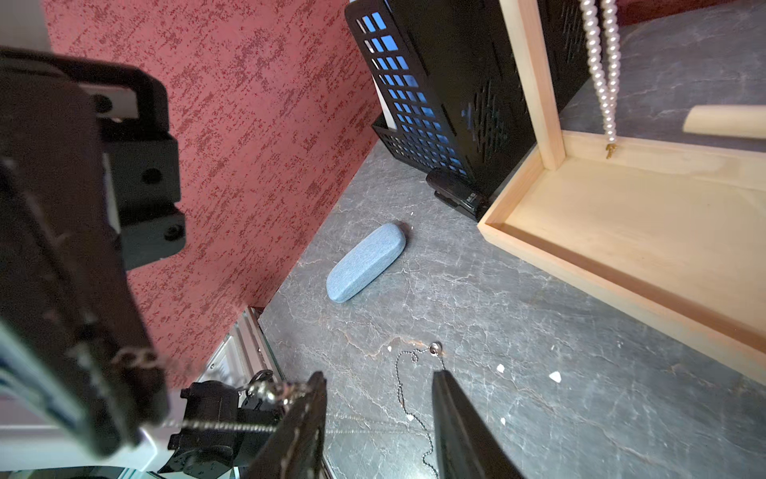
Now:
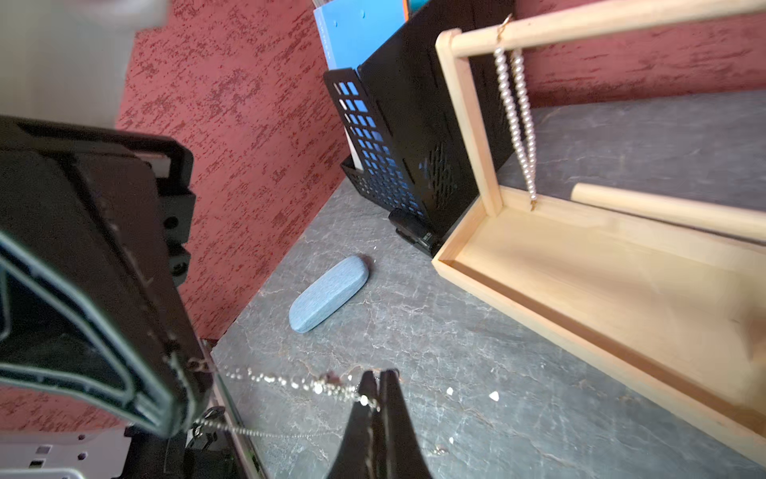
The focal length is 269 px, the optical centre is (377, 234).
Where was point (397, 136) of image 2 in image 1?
[435, 77]
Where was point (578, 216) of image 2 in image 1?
[676, 160]
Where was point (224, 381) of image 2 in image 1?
[271, 347]
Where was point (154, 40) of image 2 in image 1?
[173, 6]
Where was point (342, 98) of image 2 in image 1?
[368, 38]
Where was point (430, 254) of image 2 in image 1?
[475, 218]
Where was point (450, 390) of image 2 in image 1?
[501, 368]
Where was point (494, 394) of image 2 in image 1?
[556, 375]
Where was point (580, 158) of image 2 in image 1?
[676, 85]
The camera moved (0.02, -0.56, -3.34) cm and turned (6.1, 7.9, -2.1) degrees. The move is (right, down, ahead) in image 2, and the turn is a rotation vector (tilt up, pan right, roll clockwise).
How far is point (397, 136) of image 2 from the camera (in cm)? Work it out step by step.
Match in image 1: (435, 77)
Lens distortion: small, but non-square pixels can throw off triangulation
Depth by eye ≈ 31.7 cm
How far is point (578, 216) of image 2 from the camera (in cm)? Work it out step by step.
Match in image 1: (676, 160)
Lens distortion: small
Corrected for the turn = (676, 160) rotated by (-6.1, -7.9, 2.1) degrees = (601, 206)
Disparity in x = 601 − 578 = 23 px
Pixels from centre = 601 − 377 = 224 px
Depth = (focal length × move right − pixels from centre × move ahead) ÷ disparity = (269 × 0.02 − 224 × (-3.34)) ÷ 23 = (5.38 − (-748.16)) ÷ 23 = 753.54 ÷ 23 = 32.8 cm
